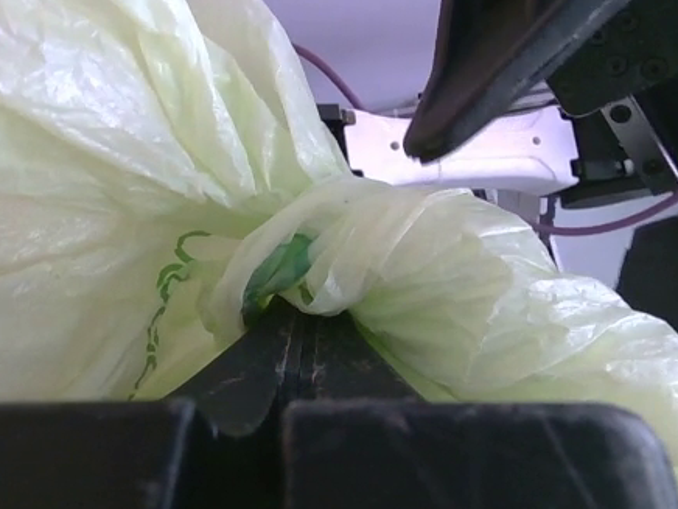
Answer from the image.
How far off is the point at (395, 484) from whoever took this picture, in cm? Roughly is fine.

approx. 3 cm

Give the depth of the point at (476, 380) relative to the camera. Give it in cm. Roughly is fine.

approx. 11 cm

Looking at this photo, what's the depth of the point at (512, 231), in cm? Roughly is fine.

approx. 11 cm

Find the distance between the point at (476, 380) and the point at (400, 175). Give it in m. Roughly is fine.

approx. 0.33 m

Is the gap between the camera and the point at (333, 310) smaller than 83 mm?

no

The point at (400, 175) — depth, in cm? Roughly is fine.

approx. 42 cm

